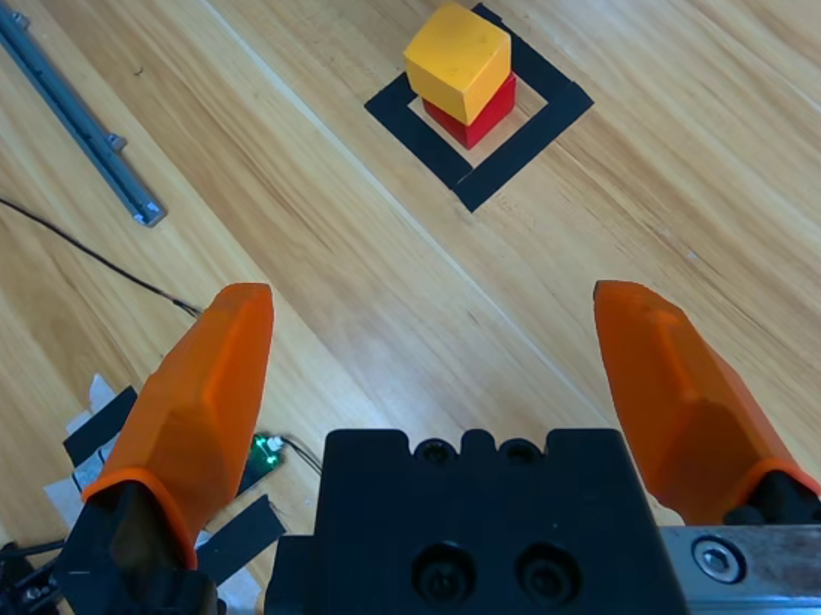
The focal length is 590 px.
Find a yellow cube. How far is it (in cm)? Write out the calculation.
Pixel: (459, 55)
Edges: (415, 34), (500, 87)
Apparent span = sqrt((500 - 415)^2 + (87 - 34)^2) = 100 px
True span ≈ 5.3 cm
Distance = focal length * true span / apparent span = 590 * 5.3 / 100 = 31.3 cm
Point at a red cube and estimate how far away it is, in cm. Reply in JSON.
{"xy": [498, 107], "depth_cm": 34.3}
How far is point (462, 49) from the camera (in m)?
0.29
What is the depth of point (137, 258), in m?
0.38
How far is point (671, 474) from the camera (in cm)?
11.2
